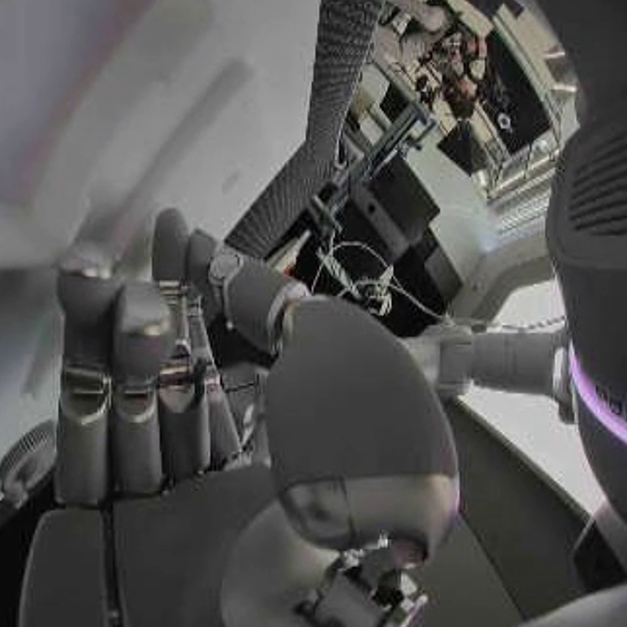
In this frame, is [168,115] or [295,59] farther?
[295,59]

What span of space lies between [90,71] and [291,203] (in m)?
0.408

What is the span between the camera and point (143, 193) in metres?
0.087

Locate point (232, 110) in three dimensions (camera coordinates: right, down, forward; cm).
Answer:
(-3.3, -7.6, 10.3)

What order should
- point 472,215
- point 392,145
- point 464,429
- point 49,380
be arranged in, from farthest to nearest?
point 472,215 → point 464,429 → point 392,145 → point 49,380

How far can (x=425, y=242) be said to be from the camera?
285.5 cm

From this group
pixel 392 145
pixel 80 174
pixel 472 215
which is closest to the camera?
pixel 80 174

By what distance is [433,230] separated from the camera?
2.867 meters

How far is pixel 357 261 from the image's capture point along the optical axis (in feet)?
4.266

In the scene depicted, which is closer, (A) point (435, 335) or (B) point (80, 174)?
(B) point (80, 174)

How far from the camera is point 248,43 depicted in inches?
3.15

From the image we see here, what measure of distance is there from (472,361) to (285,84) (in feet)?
1.667

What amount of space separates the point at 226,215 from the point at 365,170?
3.531 feet

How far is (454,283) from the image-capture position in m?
2.905

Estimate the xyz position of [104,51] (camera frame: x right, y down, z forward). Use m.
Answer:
(-0.046, -0.052, 0.036)

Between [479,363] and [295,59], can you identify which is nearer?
[295,59]

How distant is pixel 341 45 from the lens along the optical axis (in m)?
0.160

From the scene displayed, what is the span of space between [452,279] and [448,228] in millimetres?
460

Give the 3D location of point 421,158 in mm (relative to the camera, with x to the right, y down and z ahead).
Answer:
(1305, -1394, 2781)

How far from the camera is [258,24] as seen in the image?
0.076 metres

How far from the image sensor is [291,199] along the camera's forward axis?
0.409 m

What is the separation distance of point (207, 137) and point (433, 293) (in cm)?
313.6

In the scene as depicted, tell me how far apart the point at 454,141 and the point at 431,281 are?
4.046 ft
